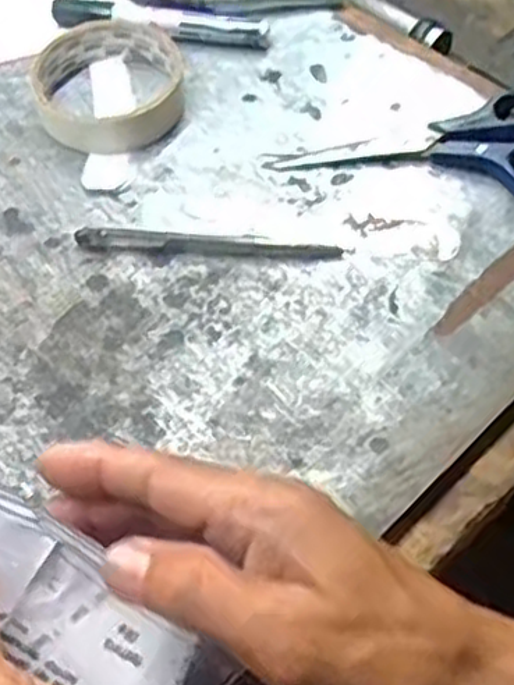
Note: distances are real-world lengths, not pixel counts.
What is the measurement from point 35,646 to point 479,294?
253 mm

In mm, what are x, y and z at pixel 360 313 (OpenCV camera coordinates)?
(49, -14, 433)

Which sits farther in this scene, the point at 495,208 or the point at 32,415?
the point at 495,208

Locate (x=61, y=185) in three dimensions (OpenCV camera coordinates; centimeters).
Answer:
(-10.4, -8.3, 48.6)

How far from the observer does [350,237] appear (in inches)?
18.03

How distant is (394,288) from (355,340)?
36 millimetres

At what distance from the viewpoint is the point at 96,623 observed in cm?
30.3

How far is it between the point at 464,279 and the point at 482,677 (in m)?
0.213

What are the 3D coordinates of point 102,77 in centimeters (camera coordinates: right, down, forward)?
(-9.0, -15.5, 53.4)

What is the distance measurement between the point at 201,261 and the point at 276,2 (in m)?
0.200

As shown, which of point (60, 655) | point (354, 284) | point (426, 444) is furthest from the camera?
point (354, 284)

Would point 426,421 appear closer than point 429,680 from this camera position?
No

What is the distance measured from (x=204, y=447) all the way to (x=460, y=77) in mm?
272

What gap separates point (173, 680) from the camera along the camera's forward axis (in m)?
0.308

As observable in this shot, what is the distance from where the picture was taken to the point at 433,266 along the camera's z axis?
0.445 metres

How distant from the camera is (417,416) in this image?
1.312ft

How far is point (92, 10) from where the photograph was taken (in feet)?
1.798

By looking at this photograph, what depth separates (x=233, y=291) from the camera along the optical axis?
0.444 metres

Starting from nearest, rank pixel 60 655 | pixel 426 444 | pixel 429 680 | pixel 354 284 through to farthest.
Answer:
pixel 429 680 → pixel 60 655 → pixel 426 444 → pixel 354 284

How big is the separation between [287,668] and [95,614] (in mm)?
75

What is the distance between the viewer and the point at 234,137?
1.653 ft

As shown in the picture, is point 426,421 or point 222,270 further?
point 222,270

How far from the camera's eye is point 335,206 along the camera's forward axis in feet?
1.547
